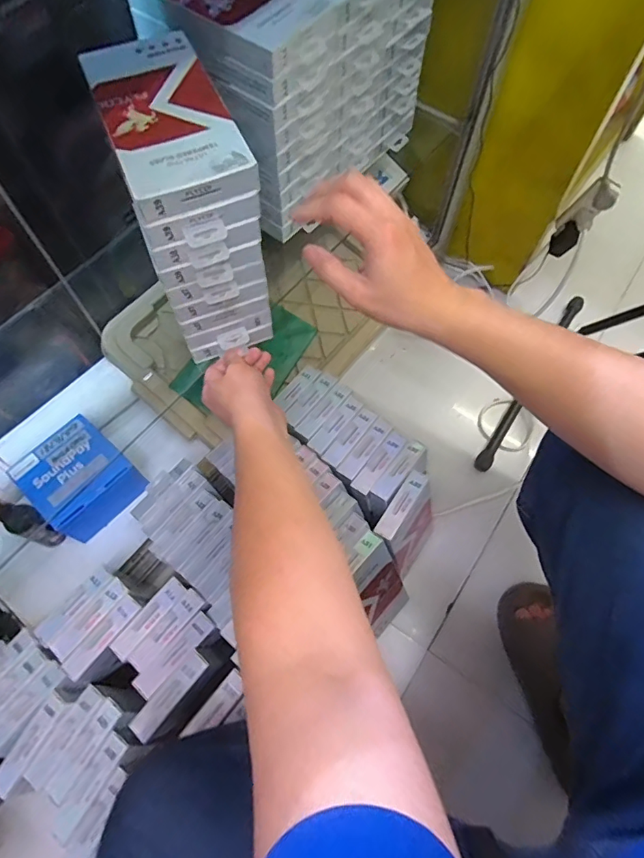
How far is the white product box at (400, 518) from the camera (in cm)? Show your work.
Edge pixels: (414, 470), (403, 578)
Real size ≈ 15.8 cm
Apparent size = √((414 - 403)² + (578 - 470)²) = 109 px
Focal length ≈ 480 px
Depth = focal length × real size / apparent size = 480 × 15.8 / 109 = 69.6 cm
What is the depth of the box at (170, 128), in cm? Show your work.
Edge pixels: (140, 40), (203, 207)
Real size ≈ 15.8 cm
Apparent size = √((203 - 140)² + (207 - 40)²) = 178 px
Depth = focal length × real size / apparent size = 480 × 15.8 / 178 = 42.6 cm
